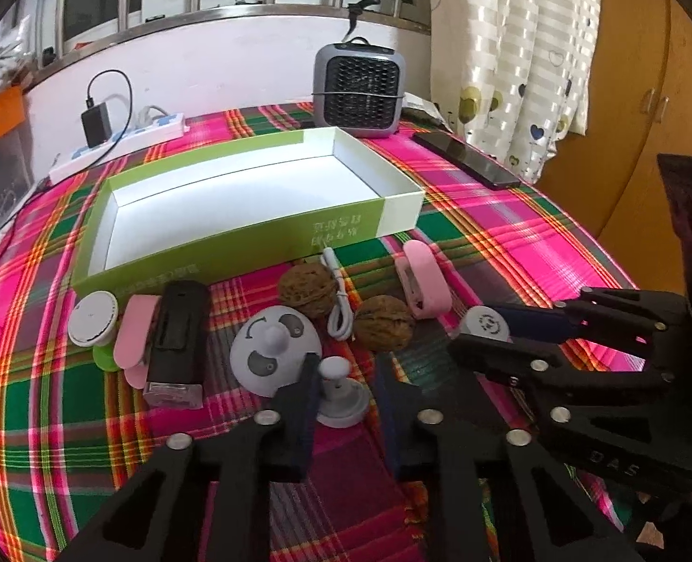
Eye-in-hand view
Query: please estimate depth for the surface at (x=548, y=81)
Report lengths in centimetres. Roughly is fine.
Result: About 53 centimetres
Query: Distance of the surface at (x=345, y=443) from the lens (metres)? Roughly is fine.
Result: About 0.11 metres
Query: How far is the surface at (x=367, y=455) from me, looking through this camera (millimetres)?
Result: About 111 millimetres
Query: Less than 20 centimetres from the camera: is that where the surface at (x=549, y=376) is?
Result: Yes
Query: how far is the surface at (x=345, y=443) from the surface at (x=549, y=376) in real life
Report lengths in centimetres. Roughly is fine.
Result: About 9 centimetres
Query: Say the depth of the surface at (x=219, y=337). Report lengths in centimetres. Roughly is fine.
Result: About 14 centimetres
